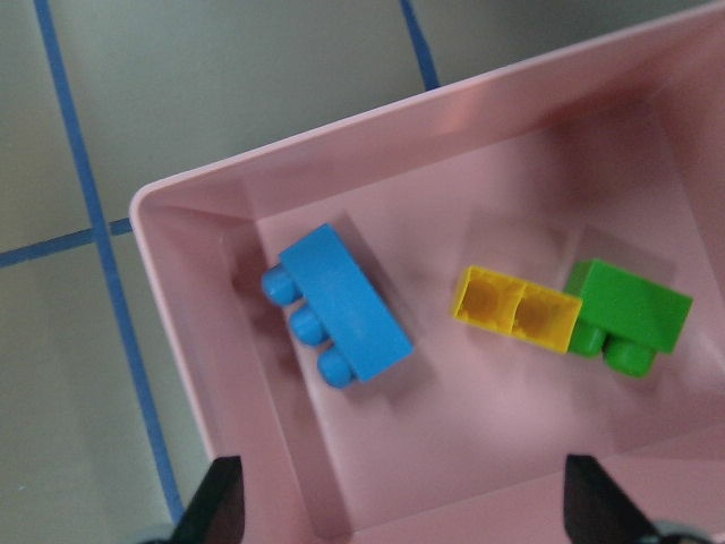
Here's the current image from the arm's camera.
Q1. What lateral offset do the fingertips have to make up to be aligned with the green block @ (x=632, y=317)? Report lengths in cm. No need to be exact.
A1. right by 14

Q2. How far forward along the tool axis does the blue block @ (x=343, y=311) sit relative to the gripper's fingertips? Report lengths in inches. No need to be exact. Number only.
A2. 6

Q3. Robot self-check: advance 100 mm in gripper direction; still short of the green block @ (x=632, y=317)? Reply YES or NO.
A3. YES

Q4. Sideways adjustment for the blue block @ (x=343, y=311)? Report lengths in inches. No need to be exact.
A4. left by 1

